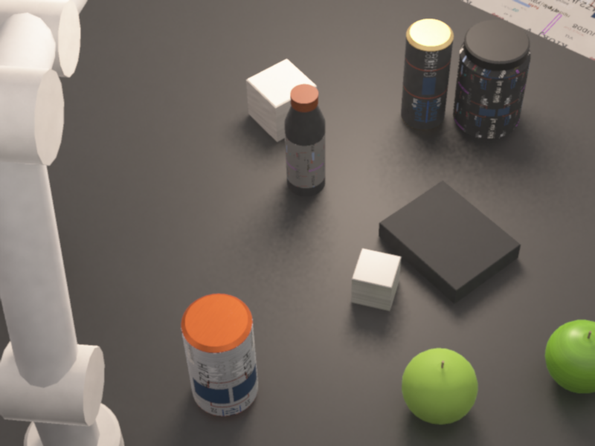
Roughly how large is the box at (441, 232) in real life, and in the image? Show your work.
True size ≈ 12.4 cm
Edge pixels: (408, 203), (490, 277)
Size in the image = √((490 − 408)² + (277 − 203)²) = 110 px
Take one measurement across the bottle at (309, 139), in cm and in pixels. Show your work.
True size ≈ 4.4 cm
Edge pixels: (285, 141), (325, 139)
Size in the image = √((325 − 285)² + (141 − 139)²) = 40 px
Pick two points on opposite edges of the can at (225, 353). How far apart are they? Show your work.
True size ≈ 6.3 cm
Edge pixels: (187, 358), (254, 351)
Size in the image = √((254 − 187)² + (358 − 351)²) = 67 px
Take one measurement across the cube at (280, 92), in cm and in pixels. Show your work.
True size ≈ 8.1 cm
Edge pixels: (254, 119), (301, 72)
Size in the image = √((301 − 254)² + (119 − 72)²) = 66 px
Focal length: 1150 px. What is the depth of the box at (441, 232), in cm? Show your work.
Depth = focal length × true size ÷ size in the image = 1150 × 12.4 ÷ 110 = 129.6 cm
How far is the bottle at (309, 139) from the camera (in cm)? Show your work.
Depth = focal length × true size ÷ size in the image = 1150 × 4.4 ÷ 40 = 126.5 cm
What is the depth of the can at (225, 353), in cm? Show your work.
Depth = focal length × true size ÷ size in the image = 1150 × 6.3 ÷ 67 = 108.1 cm
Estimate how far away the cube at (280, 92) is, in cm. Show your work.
Depth = focal length × true size ÷ size in the image = 1150 × 8.1 ÷ 66 = 141.1 cm
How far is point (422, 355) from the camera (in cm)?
110.0
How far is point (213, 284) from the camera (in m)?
1.234
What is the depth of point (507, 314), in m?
1.202
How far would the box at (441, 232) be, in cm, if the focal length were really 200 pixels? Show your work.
Depth = focal length × true size ÷ size in the image = 200 × 12.4 ÷ 110 = 22.5 cm
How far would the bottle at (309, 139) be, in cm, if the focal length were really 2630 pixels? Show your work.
Depth = focal length × true size ÷ size in the image = 2630 × 4.4 ÷ 40 = 289.3 cm
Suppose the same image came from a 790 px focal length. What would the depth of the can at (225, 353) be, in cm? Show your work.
Depth = focal length × true size ÷ size in the image = 790 × 6.3 ÷ 67 = 74.3 cm
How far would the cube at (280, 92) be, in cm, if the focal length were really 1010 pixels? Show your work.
Depth = focal length × true size ÷ size in the image = 1010 × 8.1 ÷ 66 = 124.0 cm
